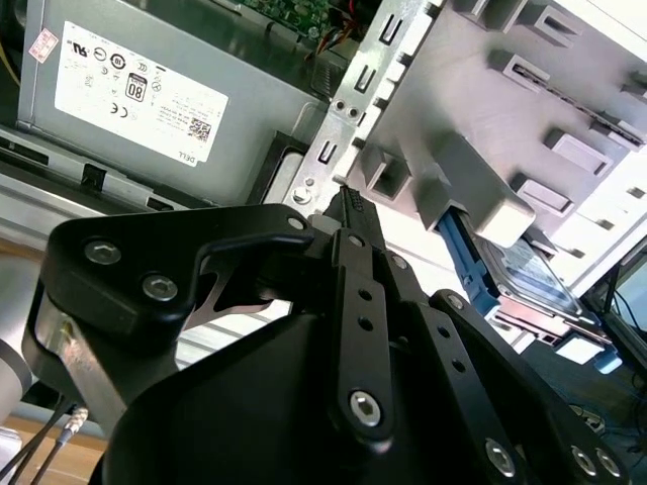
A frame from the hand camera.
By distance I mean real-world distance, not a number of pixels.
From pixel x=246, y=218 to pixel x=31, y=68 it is 6 in.
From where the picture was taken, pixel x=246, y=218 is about 4 in away.
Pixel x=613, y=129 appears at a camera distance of 13 in.
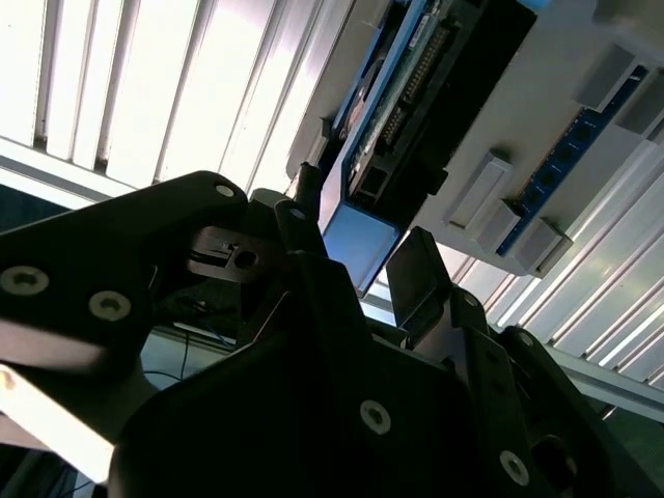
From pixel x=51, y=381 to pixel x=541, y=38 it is 11 in.
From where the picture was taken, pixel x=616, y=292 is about 13 in away.
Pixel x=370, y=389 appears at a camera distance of 3 in.
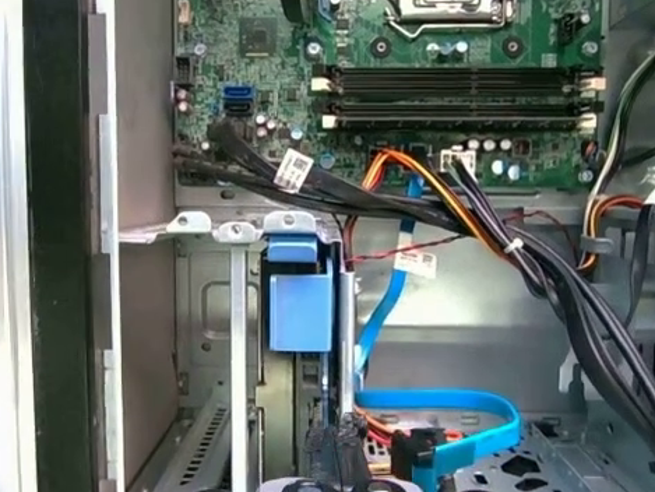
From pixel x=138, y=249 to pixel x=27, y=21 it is 5 in.
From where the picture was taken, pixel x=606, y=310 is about 10 in away.
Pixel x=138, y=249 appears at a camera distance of 11 in.
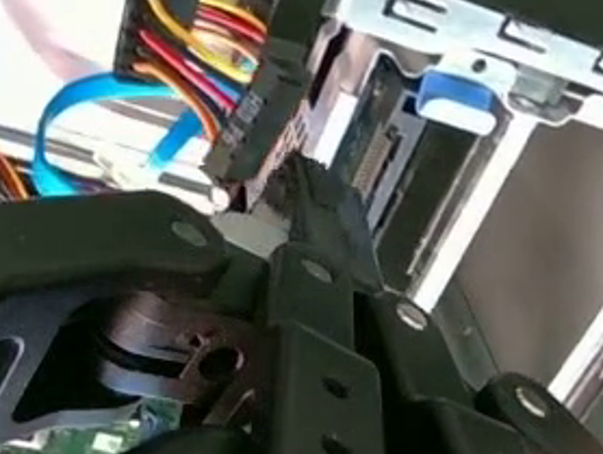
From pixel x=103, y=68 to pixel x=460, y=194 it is 7 in.
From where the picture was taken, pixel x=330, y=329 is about 4 in away.
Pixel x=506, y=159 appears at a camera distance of 8 in.
